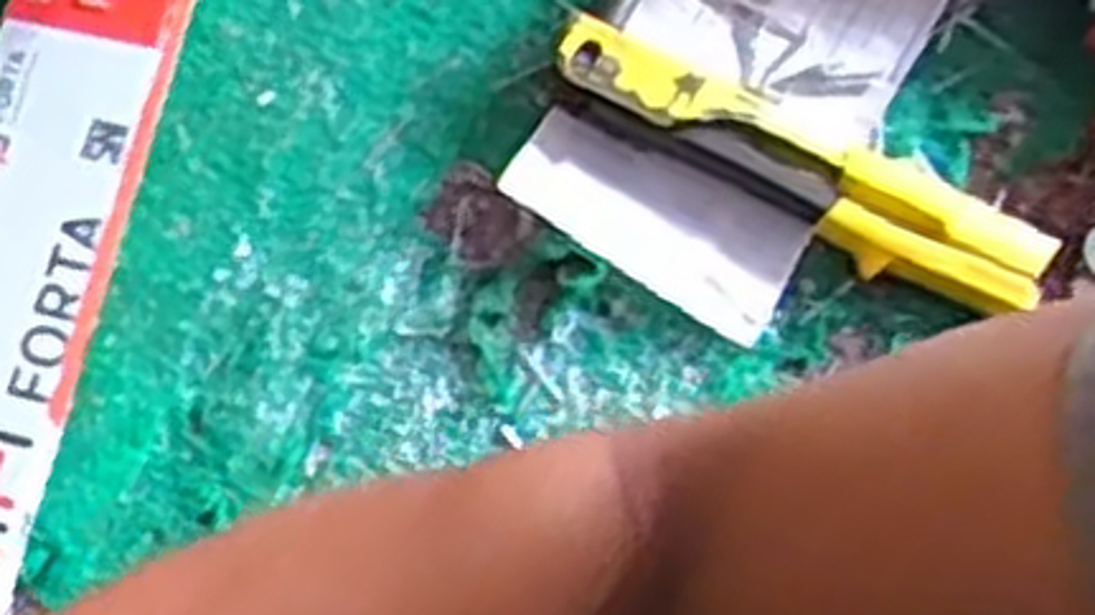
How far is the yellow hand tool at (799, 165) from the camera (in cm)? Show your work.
Edges: (555, 41), (1040, 304)
Actual size across the view ≈ 25.9 cm
Size in the image = √((1040 − 555)² + (304 − 41)²) = 552 px
Focal length ≈ 1730 px
Distance from the camera = focal length × actual size / size in the image = 1730 × 25.9 / 552 = 81.2 cm
